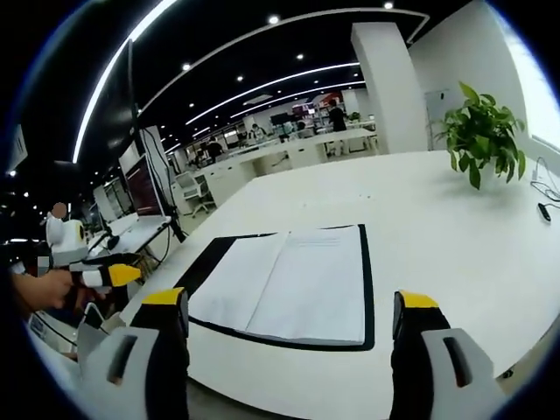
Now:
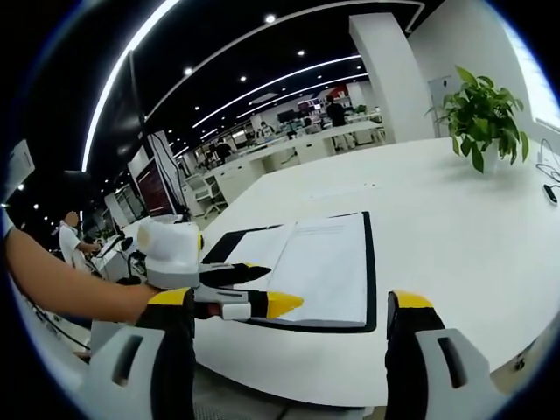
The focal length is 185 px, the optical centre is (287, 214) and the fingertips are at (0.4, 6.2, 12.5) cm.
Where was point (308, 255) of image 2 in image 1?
[303, 268]
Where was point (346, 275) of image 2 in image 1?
[343, 291]
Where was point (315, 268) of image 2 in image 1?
[310, 282]
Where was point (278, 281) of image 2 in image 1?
[272, 293]
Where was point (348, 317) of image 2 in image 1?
[346, 336]
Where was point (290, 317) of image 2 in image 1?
[285, 333]
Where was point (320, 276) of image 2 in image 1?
[316, 292]
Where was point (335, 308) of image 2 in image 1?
[332, 326]
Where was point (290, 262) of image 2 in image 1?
[283, 274]
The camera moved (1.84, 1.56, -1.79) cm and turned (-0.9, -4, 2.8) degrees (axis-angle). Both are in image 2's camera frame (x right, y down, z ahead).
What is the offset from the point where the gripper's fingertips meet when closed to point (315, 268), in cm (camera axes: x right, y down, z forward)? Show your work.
In image 1: (310, 282)
Lens distortion: too large to triangulate
Depth ≈ 33.7 cm
Right of the camera ≈ 5.3 cm
Down from the camera ≈ 10.2 cm
From the fingertips = (right, down, depth) - fingertips = (5.3, 10.2, 33.7) - (0.4, 6.2, 12.5) = (4.9, 4.0, 21.2) cm
Between the fingers? no
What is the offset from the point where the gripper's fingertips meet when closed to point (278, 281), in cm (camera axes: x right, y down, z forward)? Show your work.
In image 1: (272, 293)
Lens distortion: too large to triangulate
Depth ≈ 34.0 cm
Right of the camera ≈ -1.7 cm
Down from the camera ≈ 12.9 cm
From the fingertips = (right, down, depth) - fingertips = (-1.7, 12.9, 34.0) - (0.4, 6.2, 12.5) = (-2.1, 6.7, 21.5) cm
Between the fingers? no
